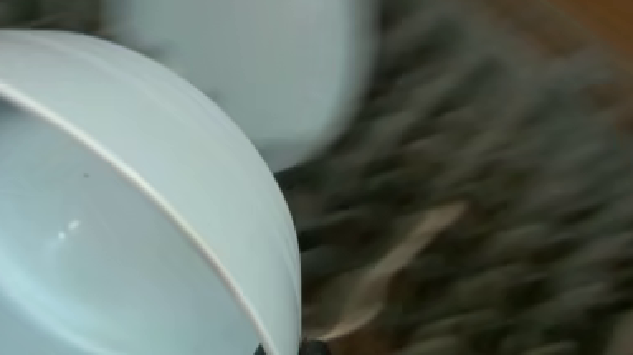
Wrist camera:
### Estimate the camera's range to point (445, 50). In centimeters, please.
48.3 centimeters

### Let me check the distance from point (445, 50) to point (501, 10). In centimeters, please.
6.7 centimeters

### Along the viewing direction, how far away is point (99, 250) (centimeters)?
14.4 centimeters

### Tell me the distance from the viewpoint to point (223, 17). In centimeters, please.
35.0 centimeters

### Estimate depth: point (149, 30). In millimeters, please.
362 millimeters

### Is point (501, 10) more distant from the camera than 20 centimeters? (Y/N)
Y

